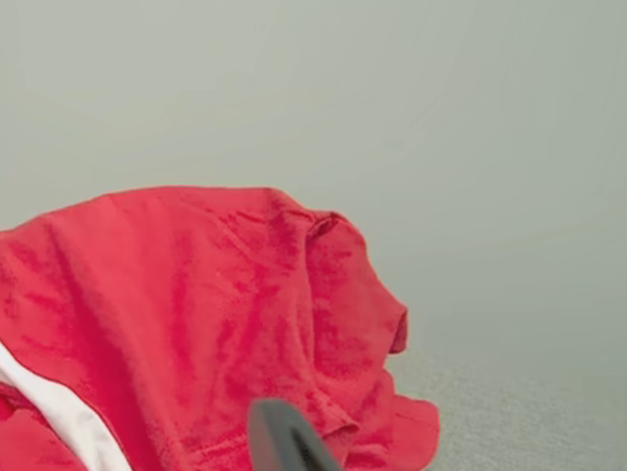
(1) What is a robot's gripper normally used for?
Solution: It is used to grasp and move objects.
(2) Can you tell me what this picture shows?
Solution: A crumpled red fabric item with a white stripe lies in front of a plain pale grey-green background, with a dark, blurry gripper tip at the bottom edge.
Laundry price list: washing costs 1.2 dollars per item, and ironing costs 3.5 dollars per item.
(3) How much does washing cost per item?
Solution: Washing costs 1.2 dollars per item.
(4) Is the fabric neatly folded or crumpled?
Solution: Loosely crumpled
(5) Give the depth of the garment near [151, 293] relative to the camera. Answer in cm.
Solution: 28.0 centimeters.
